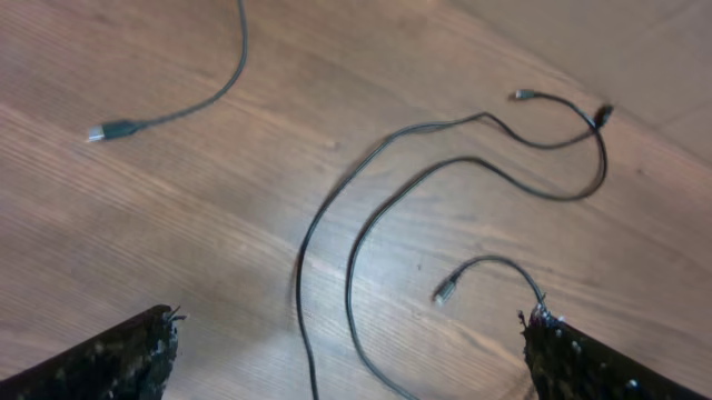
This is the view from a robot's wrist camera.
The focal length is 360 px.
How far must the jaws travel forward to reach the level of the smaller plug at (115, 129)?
Around 26.6 cm forward.
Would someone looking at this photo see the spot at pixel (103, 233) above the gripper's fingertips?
Yes.
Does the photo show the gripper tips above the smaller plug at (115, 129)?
No.
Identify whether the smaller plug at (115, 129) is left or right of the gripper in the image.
Going by the photo, left.
